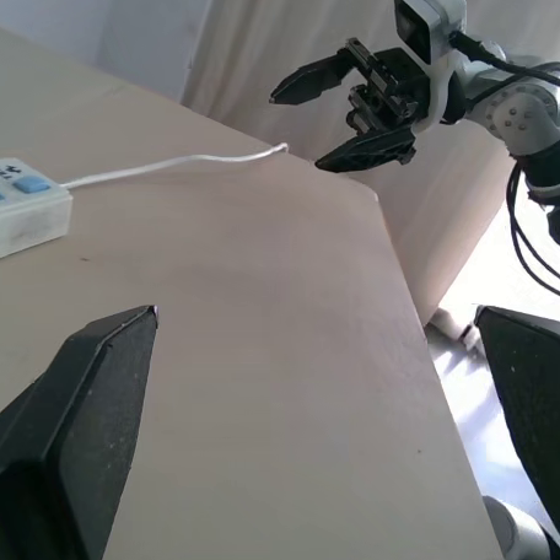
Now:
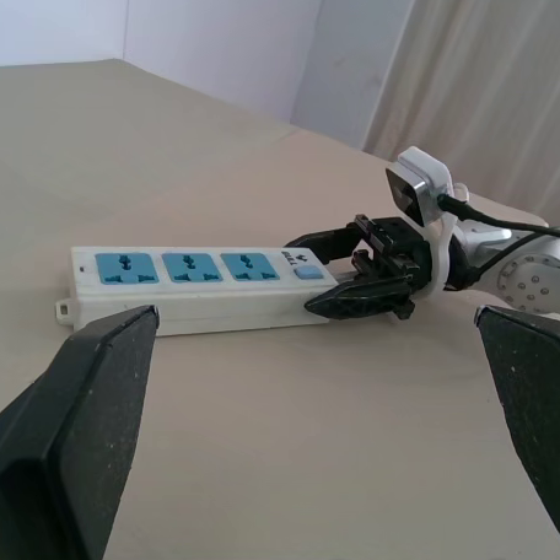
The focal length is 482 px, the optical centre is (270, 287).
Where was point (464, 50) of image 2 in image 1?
[278, 6]
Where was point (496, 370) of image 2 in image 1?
on the gripper
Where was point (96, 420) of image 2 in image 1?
on the gripper
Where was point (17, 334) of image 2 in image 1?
out of view
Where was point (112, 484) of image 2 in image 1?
on the gripper
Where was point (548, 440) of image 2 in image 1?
on the gripper
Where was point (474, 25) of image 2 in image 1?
out of view
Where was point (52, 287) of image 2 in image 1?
out of view
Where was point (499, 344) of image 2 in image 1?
on the gripper
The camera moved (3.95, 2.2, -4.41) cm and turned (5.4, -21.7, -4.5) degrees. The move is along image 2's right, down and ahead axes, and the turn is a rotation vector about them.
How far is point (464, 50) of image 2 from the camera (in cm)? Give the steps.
In image 1: (278, 6)
Lens distortion: too large to triangulate
Depth by eye ≈ 136.8 cm
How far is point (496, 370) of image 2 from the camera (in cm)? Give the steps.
In image 1: it moves with the camera, so can't triangulate
Depth by eye ≈ 9.5 cm
